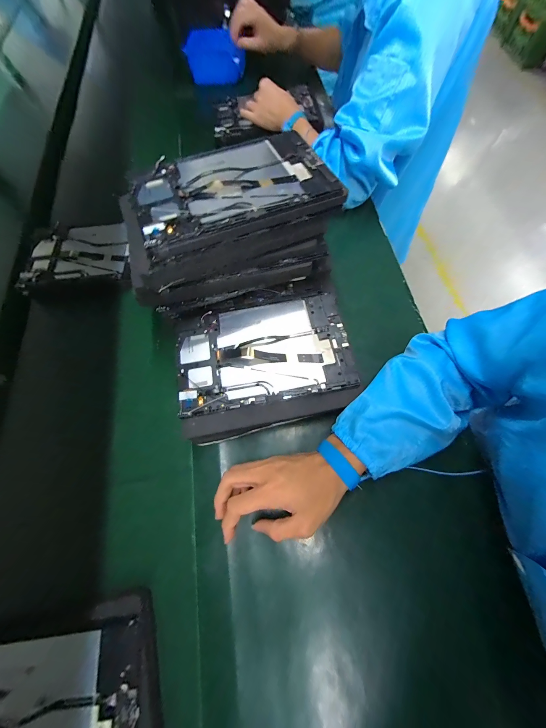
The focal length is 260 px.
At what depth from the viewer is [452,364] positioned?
31.8 centimetres

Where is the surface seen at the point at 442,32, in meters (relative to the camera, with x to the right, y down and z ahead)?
(0.234, -0.459, 0.358)

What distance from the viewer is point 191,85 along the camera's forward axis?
694mm

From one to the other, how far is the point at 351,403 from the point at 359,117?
1.500ft

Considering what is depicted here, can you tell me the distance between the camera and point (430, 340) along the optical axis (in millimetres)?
344

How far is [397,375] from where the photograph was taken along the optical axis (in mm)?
329

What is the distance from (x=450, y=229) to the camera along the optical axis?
1.923m

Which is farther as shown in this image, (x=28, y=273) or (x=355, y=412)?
(x=28, y=273)

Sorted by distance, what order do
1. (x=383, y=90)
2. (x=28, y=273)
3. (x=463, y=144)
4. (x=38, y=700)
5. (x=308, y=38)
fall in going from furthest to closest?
(x=463, y=144) > (x=308, y=38) > (x=28, y=273) > (x=383, y=90) > (x=38, y=700)

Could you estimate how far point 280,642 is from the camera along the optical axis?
0.316 m

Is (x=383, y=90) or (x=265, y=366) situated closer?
(x=265, y=366)

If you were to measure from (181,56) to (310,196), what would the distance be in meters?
0.733

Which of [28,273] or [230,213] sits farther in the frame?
[28,273]

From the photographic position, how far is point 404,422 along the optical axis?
312 mm

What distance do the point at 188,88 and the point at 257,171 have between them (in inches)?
25.60

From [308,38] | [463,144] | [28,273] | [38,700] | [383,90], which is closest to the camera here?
[38,700]

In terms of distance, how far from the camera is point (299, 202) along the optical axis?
30.3cm

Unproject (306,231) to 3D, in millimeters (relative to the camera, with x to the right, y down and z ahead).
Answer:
(43, -171, 334)

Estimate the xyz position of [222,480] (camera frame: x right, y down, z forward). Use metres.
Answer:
(-0.060, 0.137, 0.305)

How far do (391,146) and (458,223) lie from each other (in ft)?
6.577

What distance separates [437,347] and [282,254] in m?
0.234

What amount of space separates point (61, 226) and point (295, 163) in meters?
0.697

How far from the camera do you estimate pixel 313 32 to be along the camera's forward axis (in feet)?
2.092
